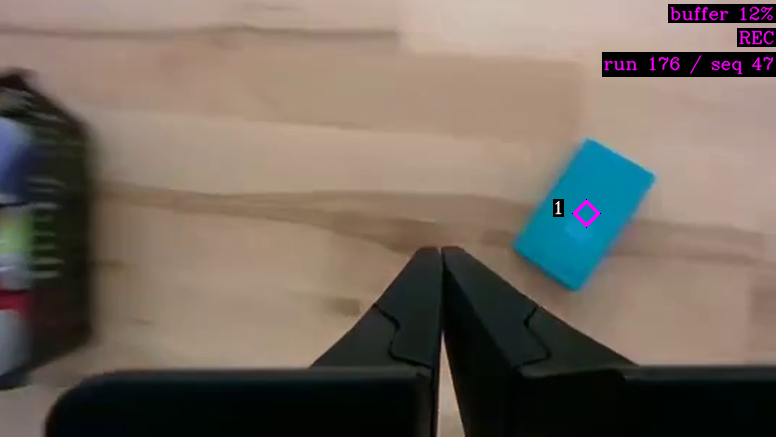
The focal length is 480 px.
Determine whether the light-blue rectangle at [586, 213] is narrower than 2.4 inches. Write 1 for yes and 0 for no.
1
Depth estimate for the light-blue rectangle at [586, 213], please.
Somewhere near 8.5 inches.
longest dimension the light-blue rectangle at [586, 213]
I'd say 2.5 inches.
